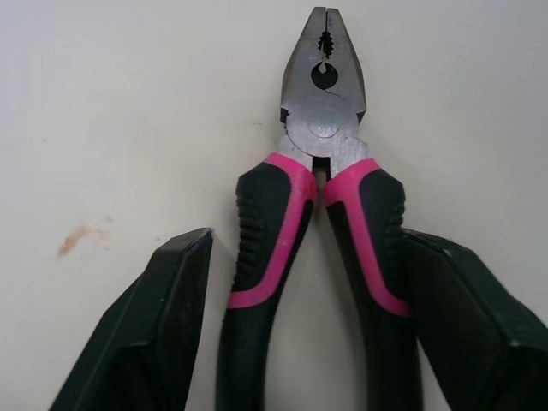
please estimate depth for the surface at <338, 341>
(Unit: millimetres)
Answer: Approximately 93 mm.
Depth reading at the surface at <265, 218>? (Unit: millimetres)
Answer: Approximately 87 mm.
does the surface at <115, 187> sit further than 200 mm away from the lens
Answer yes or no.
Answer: No.
